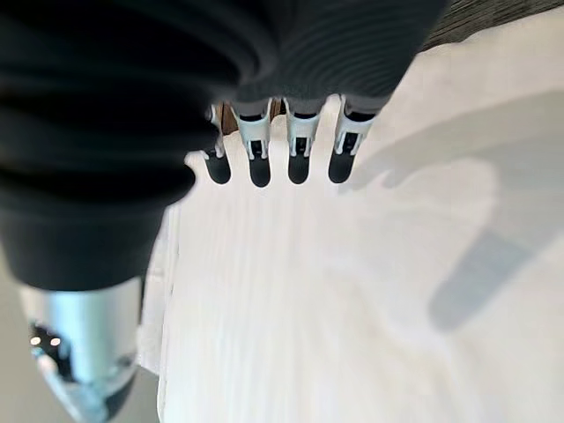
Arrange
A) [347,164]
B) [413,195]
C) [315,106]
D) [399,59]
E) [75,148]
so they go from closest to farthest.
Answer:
[75,148], [399,59], [315,106], [347,164], [413,195]

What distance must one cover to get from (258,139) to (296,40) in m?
0.099

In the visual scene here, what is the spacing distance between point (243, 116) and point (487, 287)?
0.188m

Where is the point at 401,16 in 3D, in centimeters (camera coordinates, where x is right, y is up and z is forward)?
(3.1, 4.9, 6.4)

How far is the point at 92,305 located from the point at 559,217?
23.2 cm

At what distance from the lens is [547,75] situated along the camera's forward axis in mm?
171

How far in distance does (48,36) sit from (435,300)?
240 millimetres

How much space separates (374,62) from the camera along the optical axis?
7.5cm

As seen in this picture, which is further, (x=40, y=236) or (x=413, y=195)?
(x=413, y=195)

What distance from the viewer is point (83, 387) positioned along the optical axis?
0.268 ft

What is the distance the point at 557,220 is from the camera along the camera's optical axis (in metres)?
0.159

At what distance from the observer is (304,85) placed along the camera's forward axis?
84 millimetres

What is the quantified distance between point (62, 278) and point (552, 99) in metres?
0.264

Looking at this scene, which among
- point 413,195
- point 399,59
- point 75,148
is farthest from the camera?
point 413,195

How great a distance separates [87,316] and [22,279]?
0.084 feet

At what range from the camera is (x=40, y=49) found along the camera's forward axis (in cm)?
4.4

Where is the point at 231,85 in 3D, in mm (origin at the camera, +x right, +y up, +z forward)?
(-9, 34, 68)

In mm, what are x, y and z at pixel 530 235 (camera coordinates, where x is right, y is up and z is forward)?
(160, -6, 169)

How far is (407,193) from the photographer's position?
0.759 ft

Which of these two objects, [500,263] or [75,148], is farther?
[500,263]

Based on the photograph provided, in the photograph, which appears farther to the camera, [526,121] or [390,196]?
[390,196]

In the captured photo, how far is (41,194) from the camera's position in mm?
61

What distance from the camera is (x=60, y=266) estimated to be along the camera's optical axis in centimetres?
7.1
